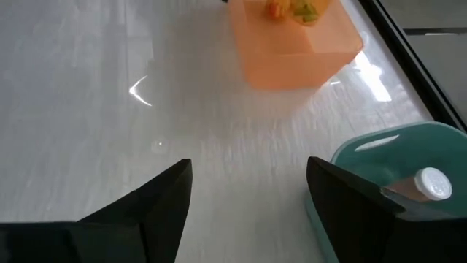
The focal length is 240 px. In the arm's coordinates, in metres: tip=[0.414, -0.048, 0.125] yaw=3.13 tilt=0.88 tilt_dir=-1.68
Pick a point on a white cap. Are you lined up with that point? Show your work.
White cap: pixel (433, 185)
Where the gripper would land if lowered straight down: (226, 217)
Offset right in the image ~ 0.158 m
Offset up in the image ~ 0.016 m
Image right, in the arm's axes = (cos(yaw), sin(yaw)) = (cos(3.13), sin(3.13)) = (-1.000, 0.012)
Image up, in the arm's axes = (-sin(yaw), cos(yaw)) = (-0.012, -1.000)
Move = offset right * image right + offset up * image up = 0.158 * (-1.000, 0.012) + 0.016 * (-0.012, -1.000) = (-0.158, -0.014) m
New position = tip + move = (0.414, -0.048) + (-0.158, -0.014) = (0.256, -0.062) m
Length of the move = sqrt((-0.158)**2 + (-0.014)**2) = 0.159 m
Lined up (within 0.02 m)? 0.159 >= 0.02, so no
